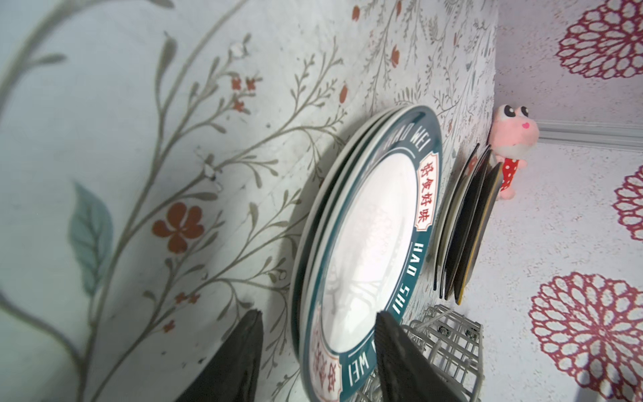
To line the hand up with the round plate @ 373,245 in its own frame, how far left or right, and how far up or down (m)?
right 0.043, then down 0.021
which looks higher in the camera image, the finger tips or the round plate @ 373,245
the round plate @ 373,245
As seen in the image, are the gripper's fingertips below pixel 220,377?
no
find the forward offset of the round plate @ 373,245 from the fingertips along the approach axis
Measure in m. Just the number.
0.074
